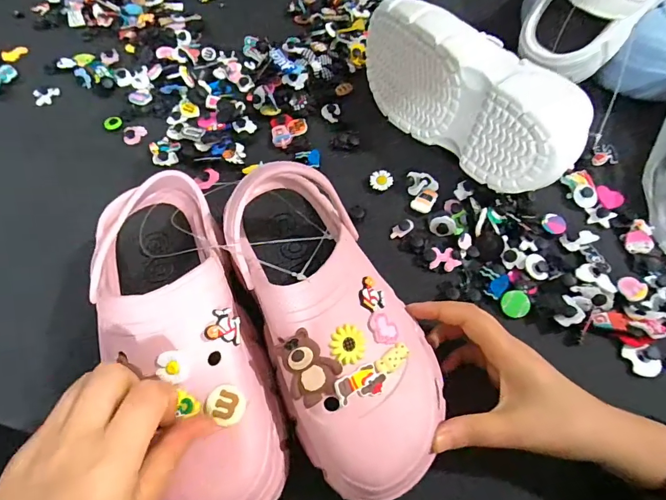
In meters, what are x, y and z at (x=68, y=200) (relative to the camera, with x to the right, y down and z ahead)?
(-0.280, -0.053, 0.421)

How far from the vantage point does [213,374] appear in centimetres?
24.9

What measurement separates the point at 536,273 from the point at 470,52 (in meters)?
0.211

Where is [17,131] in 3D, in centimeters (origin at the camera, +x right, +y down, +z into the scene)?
(-37.8, -14.1, 47.5)

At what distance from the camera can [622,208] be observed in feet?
1.338

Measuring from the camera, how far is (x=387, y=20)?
403 millimetres

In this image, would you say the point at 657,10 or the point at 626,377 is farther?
the point at 657,10

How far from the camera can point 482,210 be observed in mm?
387

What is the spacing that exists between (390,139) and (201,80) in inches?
9.69

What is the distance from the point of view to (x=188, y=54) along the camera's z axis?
520 millimetres

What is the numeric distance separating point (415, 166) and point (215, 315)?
27.8 centimetres

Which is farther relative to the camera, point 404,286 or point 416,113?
point 416,113

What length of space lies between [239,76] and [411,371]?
419mm

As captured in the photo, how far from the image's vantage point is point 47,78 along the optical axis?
1.664 ft

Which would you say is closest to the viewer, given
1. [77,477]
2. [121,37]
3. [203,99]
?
[77,477]

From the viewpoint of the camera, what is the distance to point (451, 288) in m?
0.360

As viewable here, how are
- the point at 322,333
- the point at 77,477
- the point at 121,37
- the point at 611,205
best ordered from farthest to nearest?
the point at 121,37, the point at 611,205, the point at 322,333, the point at 77,477

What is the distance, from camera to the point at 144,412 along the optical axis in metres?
0.206

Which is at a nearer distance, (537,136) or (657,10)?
(537,136)

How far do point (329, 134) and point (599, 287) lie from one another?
0.308m

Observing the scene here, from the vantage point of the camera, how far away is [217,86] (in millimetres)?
495

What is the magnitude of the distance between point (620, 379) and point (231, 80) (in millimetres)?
517

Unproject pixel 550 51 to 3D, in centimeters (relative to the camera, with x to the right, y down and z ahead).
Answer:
(23.2, -21.1, 42.1)
